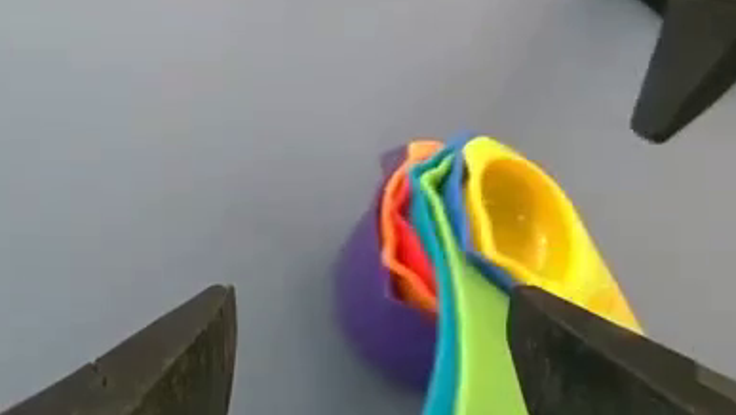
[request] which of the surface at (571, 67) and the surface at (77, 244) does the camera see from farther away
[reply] the surface at (571, 67)
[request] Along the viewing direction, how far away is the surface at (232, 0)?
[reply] around 34.2cm
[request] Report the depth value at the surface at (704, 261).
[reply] around 38.8cm
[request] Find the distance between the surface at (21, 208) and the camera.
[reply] around 22.3cm
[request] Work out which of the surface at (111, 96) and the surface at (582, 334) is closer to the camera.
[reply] the surface at (582, 334)
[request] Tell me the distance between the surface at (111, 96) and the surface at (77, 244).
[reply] around 7.9cm
